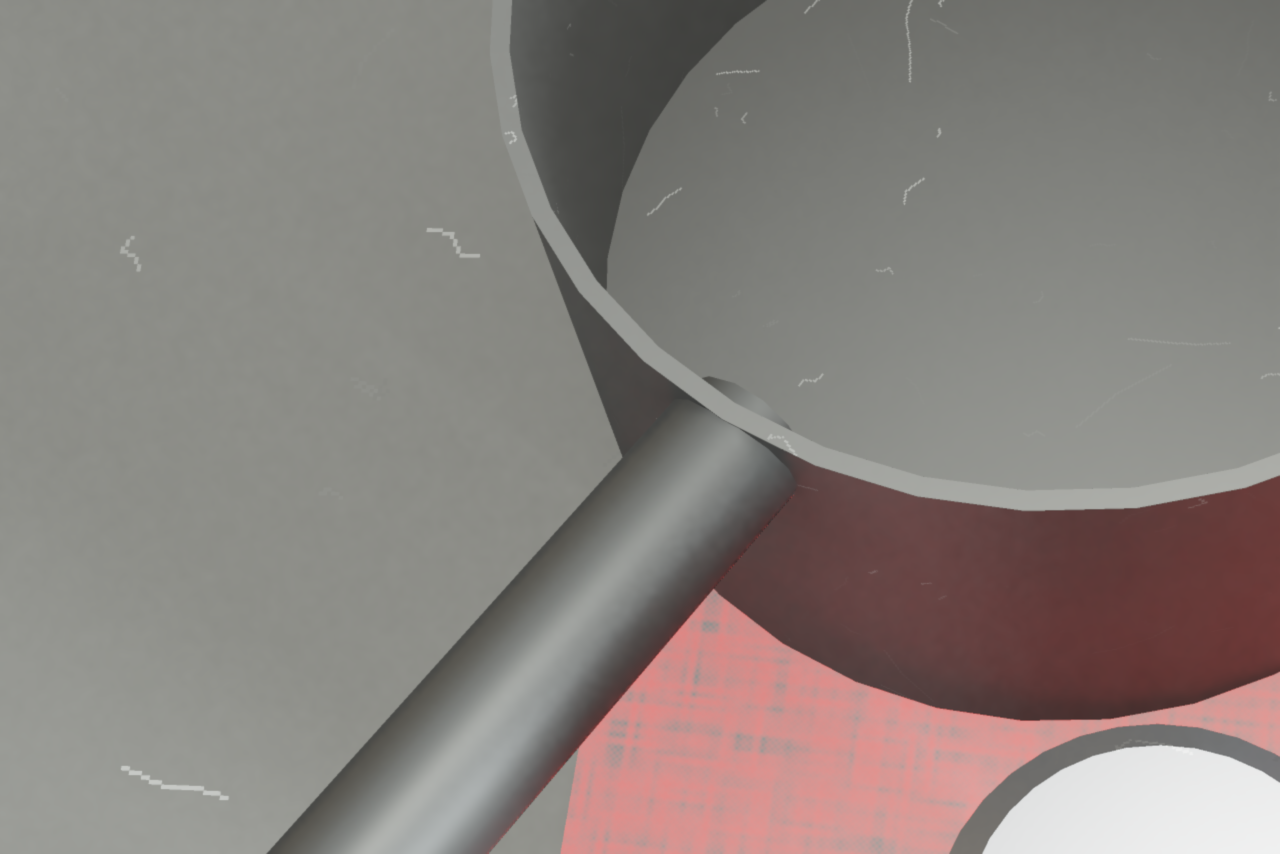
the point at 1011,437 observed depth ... 0.47 metres.
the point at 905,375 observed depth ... 0.48 metres.
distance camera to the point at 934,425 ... 0.47 metres.
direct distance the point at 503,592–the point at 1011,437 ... 0.13 metres.
